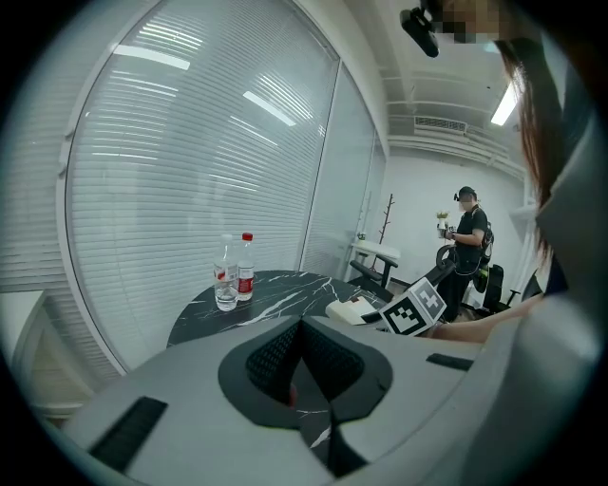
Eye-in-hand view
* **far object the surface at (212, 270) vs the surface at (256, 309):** the surface at (212, 270)
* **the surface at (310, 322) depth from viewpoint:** 0.093 metres
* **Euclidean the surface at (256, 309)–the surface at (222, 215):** 0.368 metres
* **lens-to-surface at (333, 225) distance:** 1.229 metres
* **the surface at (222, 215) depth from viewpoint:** 0.507 metres
